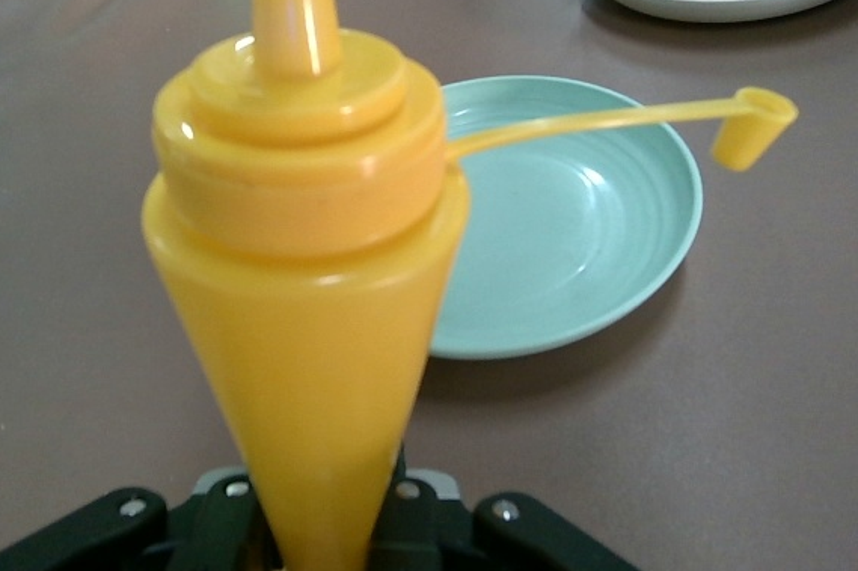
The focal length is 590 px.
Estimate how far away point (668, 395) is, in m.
0.224
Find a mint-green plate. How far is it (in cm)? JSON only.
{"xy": [584, 219], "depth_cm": 28.8}
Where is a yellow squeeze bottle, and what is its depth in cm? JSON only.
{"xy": [306, 202], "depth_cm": 6.2}
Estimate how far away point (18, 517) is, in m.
0.251
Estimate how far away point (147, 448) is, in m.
0.261
